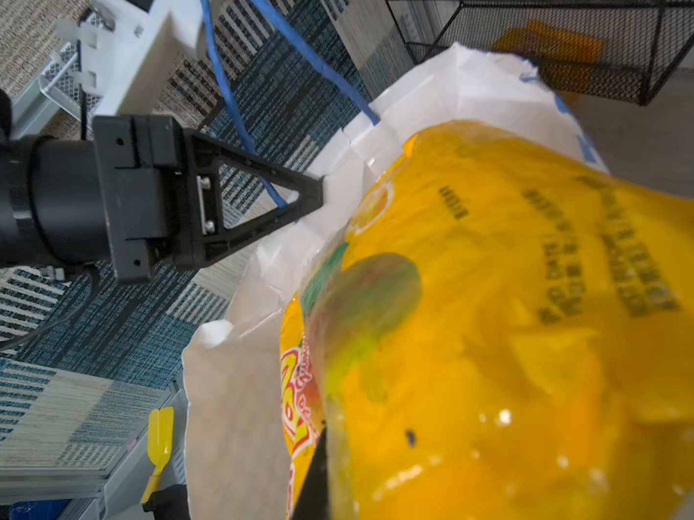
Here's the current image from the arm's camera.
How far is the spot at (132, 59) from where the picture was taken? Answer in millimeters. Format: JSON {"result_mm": 153}
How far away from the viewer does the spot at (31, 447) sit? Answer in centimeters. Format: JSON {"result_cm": 54.5}
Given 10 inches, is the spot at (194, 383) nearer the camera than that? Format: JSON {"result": true}
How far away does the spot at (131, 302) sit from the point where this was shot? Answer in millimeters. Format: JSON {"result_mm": 544}
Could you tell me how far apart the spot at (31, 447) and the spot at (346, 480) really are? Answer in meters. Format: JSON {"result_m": 0.749}
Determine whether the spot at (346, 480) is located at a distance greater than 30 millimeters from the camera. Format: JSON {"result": true}
